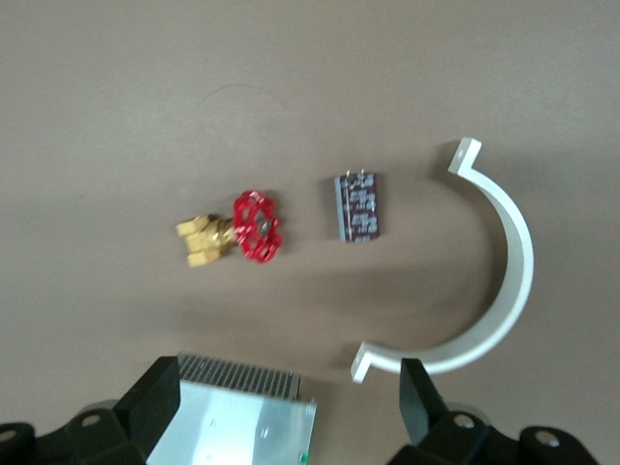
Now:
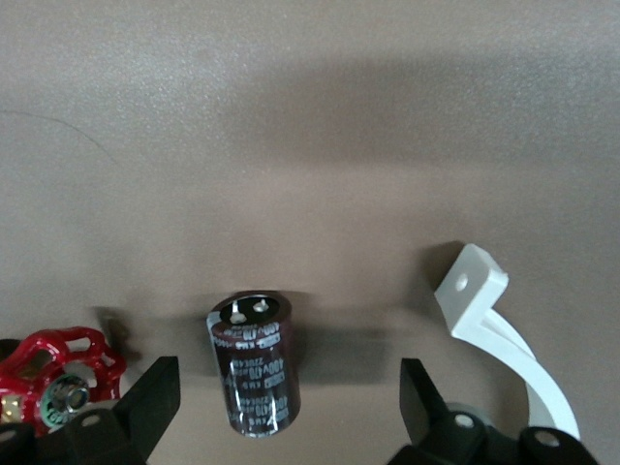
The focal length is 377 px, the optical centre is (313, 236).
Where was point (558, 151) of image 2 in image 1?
[499, 89]
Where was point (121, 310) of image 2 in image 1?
[278, 191]
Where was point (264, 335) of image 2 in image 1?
[367, 178]
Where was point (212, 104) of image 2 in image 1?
[334, 75]
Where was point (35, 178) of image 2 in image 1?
[242, 118]
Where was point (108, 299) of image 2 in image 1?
[271, 185]
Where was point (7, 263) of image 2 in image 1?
[219, 166]
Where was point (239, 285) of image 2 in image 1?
[344, 171]
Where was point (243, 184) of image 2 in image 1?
[348, 115]
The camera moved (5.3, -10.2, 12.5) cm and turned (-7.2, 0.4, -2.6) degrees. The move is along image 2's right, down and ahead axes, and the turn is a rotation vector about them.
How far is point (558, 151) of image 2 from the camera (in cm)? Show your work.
Same point in image 1: (499, 89)
Lens distortion: small
Without the rotation = (499, 89) rotated by (7.2, -0.4, 2.6) degrees = (514, 41)
Shift in y = 41 - 151 = -110 px
Pixels from centre = 41 - 236 = -195 px
Depth = (focal length × move down - pixels from centre × move ahead) / shift = (377 × (-10.2) - (-195) × 12.5) / (-110) = (-3845.4 - (-2437.5)) / (-110) = -1407.9 / (-110) = 12.8 cm
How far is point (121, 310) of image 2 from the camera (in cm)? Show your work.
Same point in image 1: (278, 191)
Lens distortion: small
Without the rotation = (278, 191) rotated by (7.2, -0.4, 2.6) degrees = (278, 140)
Shift in y = 140 - 310 = -170 px
Pixels from centre = 140 - 236 = -96 px
Depth = (focal length × move down - pixels from centre × move ahead) / shift = (377 × (-10.2) - (-96) × 12.5) / (-170) = (-3845.4 - (-1200)) / (-170) = -2645.4 / (-170) = 15.6 cm
